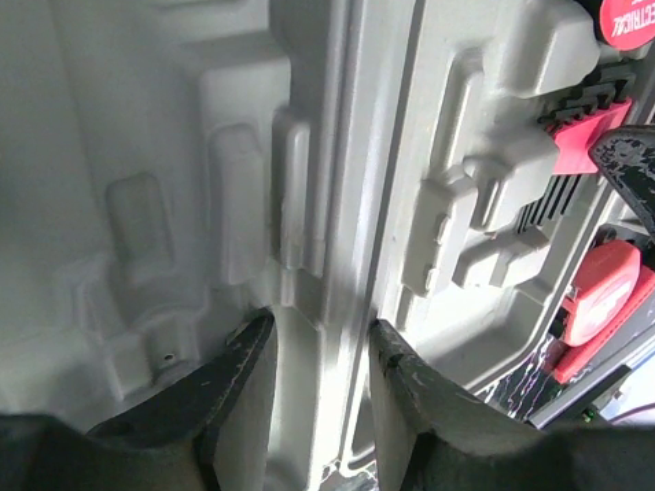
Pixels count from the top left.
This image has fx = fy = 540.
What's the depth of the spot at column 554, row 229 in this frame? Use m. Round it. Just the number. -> 0.21
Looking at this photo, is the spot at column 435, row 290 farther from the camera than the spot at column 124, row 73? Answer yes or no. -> yes
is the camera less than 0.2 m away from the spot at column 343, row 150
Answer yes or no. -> yes
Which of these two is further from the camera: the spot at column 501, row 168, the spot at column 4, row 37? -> spot at column 501, row 168
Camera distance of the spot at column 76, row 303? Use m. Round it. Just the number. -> 0.10
